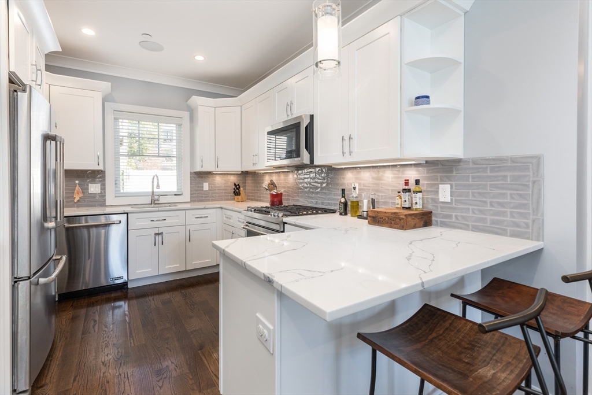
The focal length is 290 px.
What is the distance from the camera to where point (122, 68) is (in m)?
3.68

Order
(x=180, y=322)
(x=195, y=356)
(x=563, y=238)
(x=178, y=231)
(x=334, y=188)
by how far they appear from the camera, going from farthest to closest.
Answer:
(x=178, y=231)
(x=334, y=188)
(x=180, y=322)
(x=195, y=356)
(x=563, y=238)

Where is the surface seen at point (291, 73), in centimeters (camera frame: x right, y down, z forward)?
(-4, -125, 294)

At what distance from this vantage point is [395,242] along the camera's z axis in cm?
154

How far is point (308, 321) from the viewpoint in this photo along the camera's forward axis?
1.06 metres

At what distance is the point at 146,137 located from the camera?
393cm

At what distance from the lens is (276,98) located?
326 centimetres

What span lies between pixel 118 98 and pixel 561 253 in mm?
4500

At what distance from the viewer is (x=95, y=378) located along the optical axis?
1765mm

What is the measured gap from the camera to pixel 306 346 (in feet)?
3.46

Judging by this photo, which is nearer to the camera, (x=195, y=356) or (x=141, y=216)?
(x=195, y=356)

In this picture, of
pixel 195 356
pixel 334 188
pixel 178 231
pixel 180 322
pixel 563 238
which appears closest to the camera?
pixel 563 238

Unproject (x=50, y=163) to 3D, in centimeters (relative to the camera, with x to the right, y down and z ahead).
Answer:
(-154, -21, 183)

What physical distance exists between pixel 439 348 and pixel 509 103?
141cm

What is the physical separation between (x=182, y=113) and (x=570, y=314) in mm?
4354

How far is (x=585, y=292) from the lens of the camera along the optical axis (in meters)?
1.42

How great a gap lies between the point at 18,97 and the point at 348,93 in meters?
2.04

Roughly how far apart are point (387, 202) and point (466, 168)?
0.69m

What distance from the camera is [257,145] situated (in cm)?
367

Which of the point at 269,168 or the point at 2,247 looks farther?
the point at 269,168

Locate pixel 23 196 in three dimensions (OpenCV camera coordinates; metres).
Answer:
(-1.45, 0.00, 1.56)

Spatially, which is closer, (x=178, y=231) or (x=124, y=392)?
(x=124, y=392)

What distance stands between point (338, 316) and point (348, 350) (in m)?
0.53
